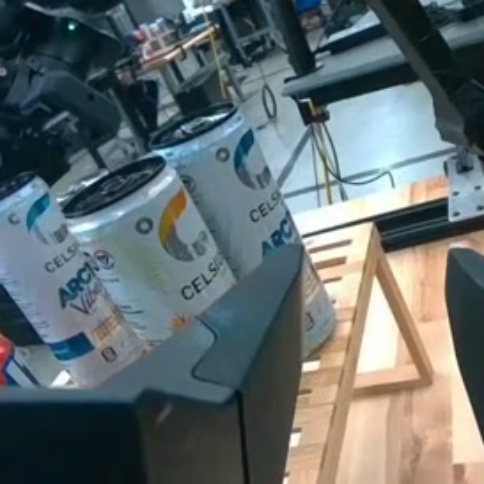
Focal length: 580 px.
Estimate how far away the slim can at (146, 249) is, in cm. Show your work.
True size ~ 5.3 cm
Endpoints: (102, 278), (201, 215)
Apparent size = sqrt((201 - 102)**2 + (278 - 215)**2) = 117 px
Depth = focal length * true size / apparent size = 580 * 5.3 / 117 = 26.3 cm
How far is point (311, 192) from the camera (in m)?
3.091
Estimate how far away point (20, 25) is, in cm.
47.0
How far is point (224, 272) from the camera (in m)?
0.292
